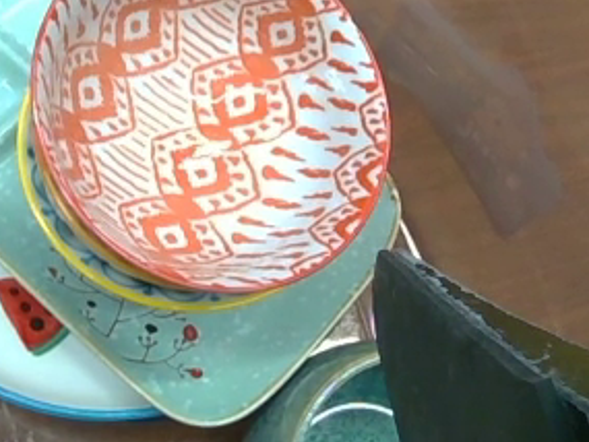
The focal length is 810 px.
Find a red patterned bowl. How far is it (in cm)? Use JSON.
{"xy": [211, 102], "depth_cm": 29.5}
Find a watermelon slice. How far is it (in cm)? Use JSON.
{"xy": [40, 333], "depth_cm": 30.5}
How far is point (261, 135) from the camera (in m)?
0.293
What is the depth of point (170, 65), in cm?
29.2
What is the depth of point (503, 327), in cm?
10.3
